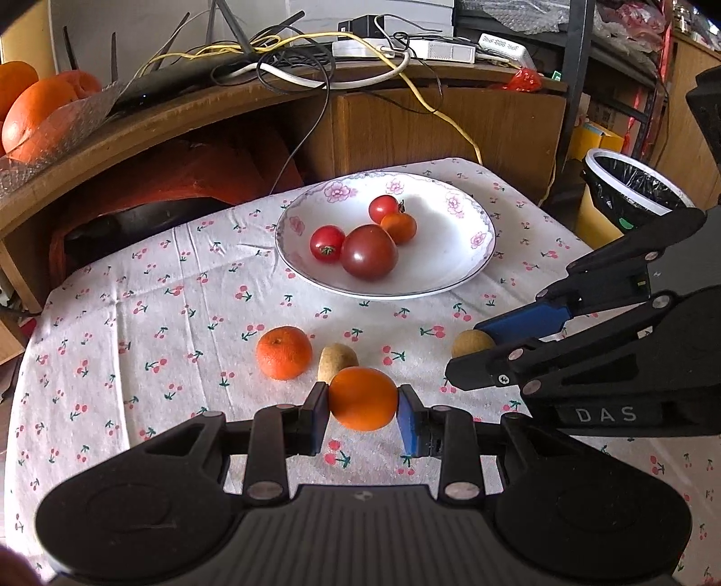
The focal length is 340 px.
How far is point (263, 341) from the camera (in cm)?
19.9
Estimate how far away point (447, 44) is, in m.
0.40
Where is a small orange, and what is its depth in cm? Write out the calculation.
Location: (284, 350)
Edges: (257, 363), (310, 343)
Size in the image = √((310 - 257)² + (363 - 343)²) = 57 px
Real size ≈ 3.5 cm
Distance from the camera = focal length × real size / size in the image = 340 × 3.5 / 57 = 20.9 cm
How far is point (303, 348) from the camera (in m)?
0.20
